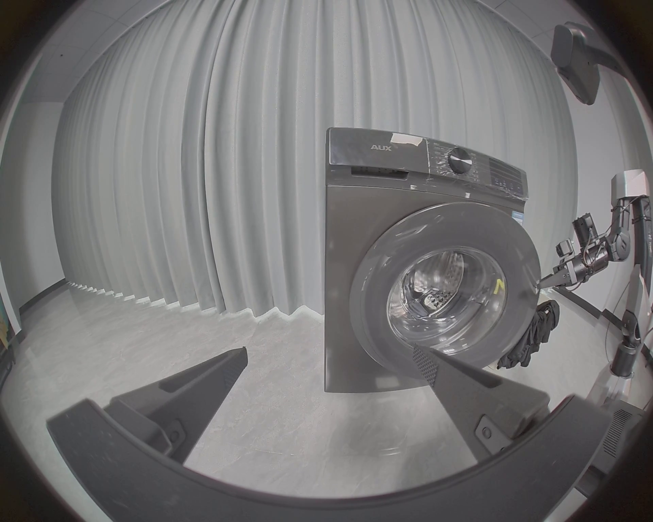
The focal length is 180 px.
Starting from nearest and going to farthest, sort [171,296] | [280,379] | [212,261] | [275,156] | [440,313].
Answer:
[440,313], [280,379], [275,156], [212,261], [171,296]

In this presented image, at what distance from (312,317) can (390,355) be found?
26.64 inches

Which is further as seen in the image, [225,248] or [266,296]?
[266,296]

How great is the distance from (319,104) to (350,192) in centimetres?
68.5

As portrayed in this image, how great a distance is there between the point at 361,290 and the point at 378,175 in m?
0.249

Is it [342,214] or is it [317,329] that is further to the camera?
[317,329]

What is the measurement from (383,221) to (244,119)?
34.43 inches

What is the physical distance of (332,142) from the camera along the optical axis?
1.021ft

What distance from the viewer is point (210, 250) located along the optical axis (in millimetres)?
879

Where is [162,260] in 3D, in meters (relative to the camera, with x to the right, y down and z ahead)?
(-1.107, -0.002, 0.931)

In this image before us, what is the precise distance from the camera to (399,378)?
542 millimetres

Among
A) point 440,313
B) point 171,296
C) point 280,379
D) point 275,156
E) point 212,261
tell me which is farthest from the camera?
point 171,296

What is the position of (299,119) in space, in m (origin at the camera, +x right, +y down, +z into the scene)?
(-0.133, -0.699, 0.725)

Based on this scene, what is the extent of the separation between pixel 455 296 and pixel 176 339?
1344mm

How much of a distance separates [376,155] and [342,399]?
78.0cm

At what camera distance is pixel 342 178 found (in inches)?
13.30

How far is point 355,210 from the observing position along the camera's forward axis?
0.360 metres

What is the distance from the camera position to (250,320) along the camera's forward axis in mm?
1005

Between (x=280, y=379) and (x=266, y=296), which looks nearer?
(x=280, y=379)

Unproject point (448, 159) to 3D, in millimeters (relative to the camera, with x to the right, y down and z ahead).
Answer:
(267, -222, 306)

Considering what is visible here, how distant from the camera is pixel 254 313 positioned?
1024 mm

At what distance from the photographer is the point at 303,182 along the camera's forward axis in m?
0.831

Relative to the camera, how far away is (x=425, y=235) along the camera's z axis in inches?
13.73
